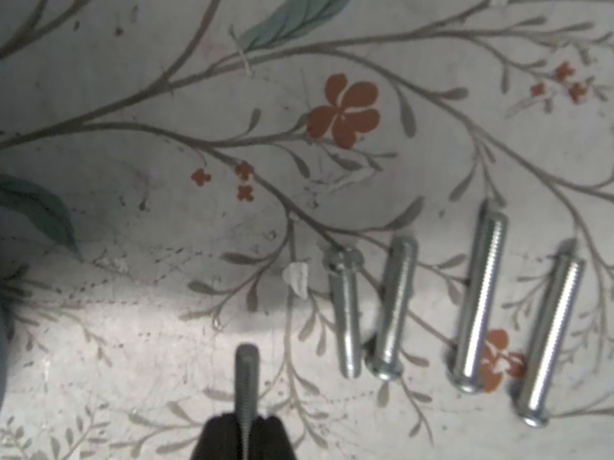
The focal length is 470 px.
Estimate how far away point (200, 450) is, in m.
0.085
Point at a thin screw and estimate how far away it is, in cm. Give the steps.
Pixel: (489, 242)
Endpoints: (463, 391), (492, 203)
Apparent span = √((492 - 463)² + (391 - 203)²) = 190 px
Physical span ≈ 4.6 cm
Depth = focal length · physical span / apparent span = 470 · 4.6 / 190 = 11.4 cm
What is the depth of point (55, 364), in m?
0.120
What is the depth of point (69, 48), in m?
0.099
